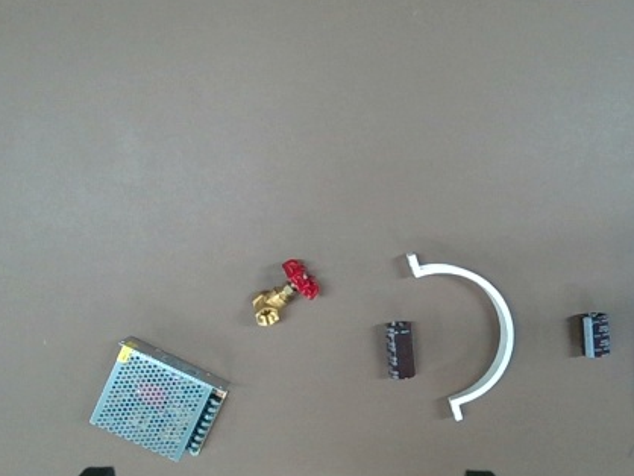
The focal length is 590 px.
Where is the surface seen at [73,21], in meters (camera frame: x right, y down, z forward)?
(-0.268, -0.237, 0.665)

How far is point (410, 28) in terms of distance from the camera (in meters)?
0.662

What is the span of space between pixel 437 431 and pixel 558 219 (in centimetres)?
28.4

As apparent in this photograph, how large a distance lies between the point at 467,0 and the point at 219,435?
569 millimetres

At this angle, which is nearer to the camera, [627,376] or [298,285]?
[298,285]

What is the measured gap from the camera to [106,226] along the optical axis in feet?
2.208

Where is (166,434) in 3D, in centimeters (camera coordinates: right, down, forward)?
(-17.1, 22.3, 65.3)

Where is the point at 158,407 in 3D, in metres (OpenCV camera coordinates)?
(-0.178, 0.190, 0.650)

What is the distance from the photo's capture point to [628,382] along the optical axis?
674mm

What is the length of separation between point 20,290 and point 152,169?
0.208 meters

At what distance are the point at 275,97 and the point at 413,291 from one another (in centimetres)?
26.8

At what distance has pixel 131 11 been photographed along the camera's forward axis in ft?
2.180

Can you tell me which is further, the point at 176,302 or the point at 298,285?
the point at 176,302

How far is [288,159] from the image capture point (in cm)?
66.9

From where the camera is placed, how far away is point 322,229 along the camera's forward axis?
0.671m

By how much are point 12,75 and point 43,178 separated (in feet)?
0.383

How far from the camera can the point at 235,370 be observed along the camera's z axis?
0.678 metres

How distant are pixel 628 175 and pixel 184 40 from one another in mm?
521

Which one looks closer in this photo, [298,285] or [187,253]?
[298,285]

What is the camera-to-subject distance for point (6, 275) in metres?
0.676

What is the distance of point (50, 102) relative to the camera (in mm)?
669
